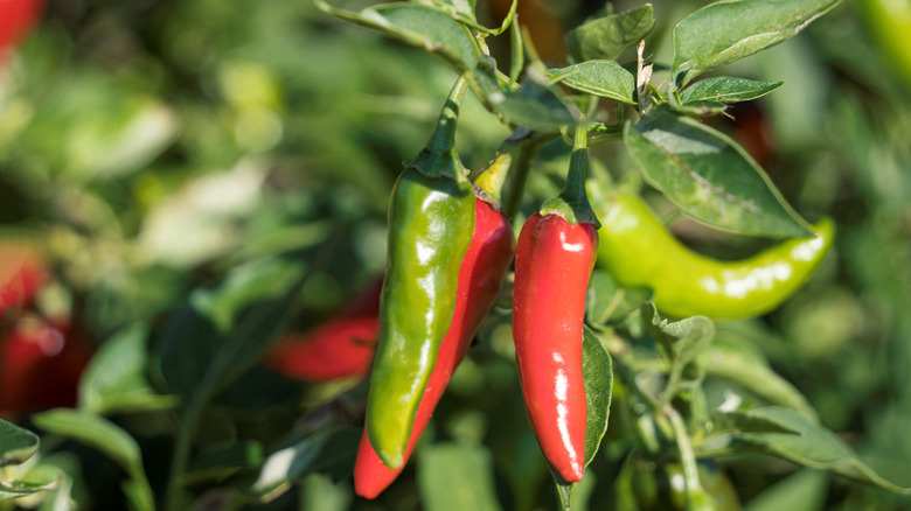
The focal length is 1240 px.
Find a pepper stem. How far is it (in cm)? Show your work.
Location: (575, 184)
Opposite edges: (571, 223), (583, 119)
Apparent size = √((583 - 571)² + (223 - 119)²) = 105 px
Real size ≈ 2.9 cm
Distance from the camera = focal length × real size / apparent size = 1240 × 2.9 / 105 = 34.2 cm
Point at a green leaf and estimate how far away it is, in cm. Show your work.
Location: (708, 176)
Opposite edges: (628, 123), (808, 235)
Apparent size = √((808 - 628)² + (235 - 123)²) = 212 px
Real size ≈ 5.2 cm
Distance from the camera = focal length × real size / apparent size = 1240 × 5.2 / 212 = 30.4 cm
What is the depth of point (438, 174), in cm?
34.0
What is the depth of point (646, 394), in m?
0.392
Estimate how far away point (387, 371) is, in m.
0.341
